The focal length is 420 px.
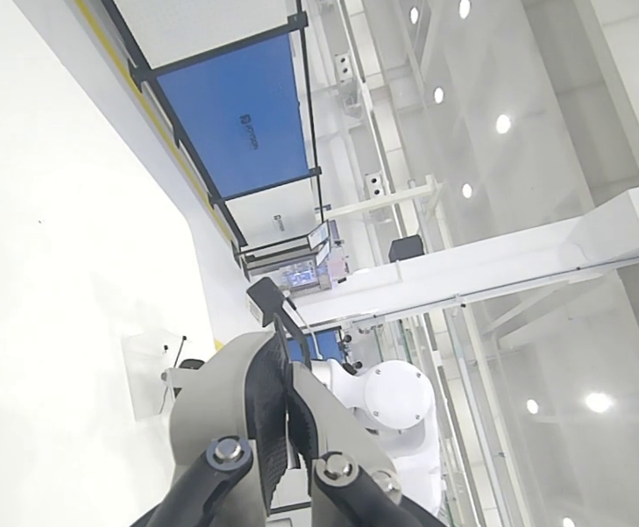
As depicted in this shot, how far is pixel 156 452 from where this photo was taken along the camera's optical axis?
38.0 centimetres

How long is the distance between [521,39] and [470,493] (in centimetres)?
521.6

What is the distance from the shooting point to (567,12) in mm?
4208

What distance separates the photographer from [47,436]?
0.245 metres

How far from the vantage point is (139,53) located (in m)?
2.393

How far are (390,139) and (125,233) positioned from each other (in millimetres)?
6195

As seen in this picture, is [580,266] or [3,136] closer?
[3,136]

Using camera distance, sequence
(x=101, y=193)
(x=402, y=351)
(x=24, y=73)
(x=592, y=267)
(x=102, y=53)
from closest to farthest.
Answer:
(x=24, y=73) < (x=101, y=193) < (x=102, y=53) < (x=592, y=267) < (x=402, y=351)

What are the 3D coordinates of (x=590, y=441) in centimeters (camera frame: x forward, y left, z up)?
(399.7, -281.6, -184.6)

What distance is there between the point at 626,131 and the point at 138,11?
3516mm

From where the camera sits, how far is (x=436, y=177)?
19.481 ft

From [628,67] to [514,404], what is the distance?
354.5 cm

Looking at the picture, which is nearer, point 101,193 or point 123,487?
point 123,487

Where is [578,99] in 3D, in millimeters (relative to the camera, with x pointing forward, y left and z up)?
(4157, -2265, 1369)

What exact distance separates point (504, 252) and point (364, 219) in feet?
7.243

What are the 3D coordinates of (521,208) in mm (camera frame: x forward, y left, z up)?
(4696, -2149, 521)

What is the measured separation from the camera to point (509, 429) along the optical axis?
5.063 meters

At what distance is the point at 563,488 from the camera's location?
13.954 feet

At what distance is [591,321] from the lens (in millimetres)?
4126

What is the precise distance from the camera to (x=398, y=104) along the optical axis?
21.013 feet

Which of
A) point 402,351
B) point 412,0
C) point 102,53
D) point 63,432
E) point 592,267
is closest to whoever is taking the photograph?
point 63,432

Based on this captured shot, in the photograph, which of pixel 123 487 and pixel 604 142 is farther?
pixel 604 142

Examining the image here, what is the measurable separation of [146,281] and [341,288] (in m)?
3.846
